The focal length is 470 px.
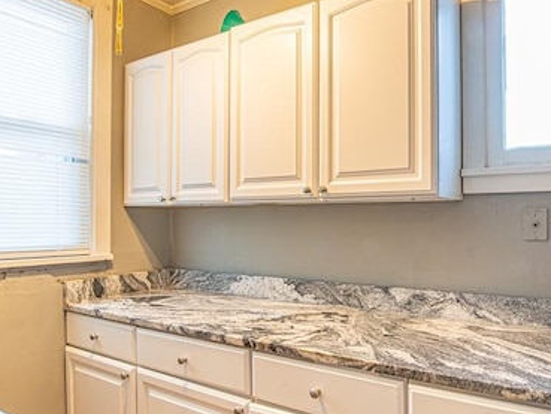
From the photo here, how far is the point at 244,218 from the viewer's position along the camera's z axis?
2.45 meters

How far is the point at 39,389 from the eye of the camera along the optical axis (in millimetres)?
2204

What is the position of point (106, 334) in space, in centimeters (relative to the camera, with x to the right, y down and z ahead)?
(-72, 54, 206)

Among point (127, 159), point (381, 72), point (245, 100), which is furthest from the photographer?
point (127, 159)

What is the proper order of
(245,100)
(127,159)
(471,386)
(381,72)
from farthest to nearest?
(127,159)
(245,100)
(381,72)
(471,386)

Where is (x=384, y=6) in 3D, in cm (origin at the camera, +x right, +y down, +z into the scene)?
(39, -71, 164)

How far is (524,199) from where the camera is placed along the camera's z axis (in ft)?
5.37

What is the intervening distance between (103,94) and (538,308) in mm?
2226

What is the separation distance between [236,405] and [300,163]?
918mm

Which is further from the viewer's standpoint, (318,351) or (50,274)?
(50,274)

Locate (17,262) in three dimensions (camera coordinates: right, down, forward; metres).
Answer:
(-1.12, 0.24, 2.13)

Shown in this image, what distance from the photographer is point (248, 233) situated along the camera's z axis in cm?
244

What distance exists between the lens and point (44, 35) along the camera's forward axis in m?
2.28

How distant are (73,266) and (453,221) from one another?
1782 millimetres

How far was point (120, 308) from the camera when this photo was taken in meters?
2.08

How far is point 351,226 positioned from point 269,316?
0.54 meters

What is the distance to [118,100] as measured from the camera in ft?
8.43

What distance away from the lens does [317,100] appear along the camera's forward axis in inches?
71.4

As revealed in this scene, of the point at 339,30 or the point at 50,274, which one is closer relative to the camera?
the point at 339,30

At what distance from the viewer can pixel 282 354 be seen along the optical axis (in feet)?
4.81

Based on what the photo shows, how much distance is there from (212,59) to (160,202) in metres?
0.74

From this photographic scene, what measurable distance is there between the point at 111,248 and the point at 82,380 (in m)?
0.66

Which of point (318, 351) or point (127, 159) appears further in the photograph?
point (127, 159)
